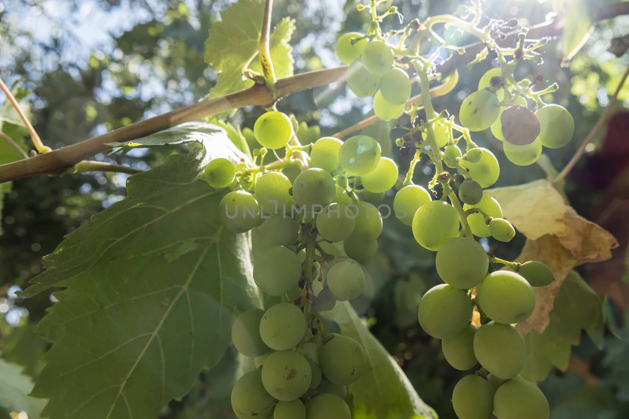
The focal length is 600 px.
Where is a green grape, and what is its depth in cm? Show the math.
Location: (506, 297)
Opposite edges: (479, 284), (533, 310)
Apparent span = sqrt((533 - 479)^2 + (310 - 284)^2) = 60 px
Real span ≈ 1.6 cm
Depth = focal length * real span / apparent span = 600 * 1.6 / 60 = 16.0 cm
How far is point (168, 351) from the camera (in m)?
0.215
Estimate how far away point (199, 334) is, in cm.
22.2
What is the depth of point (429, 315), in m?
0.168
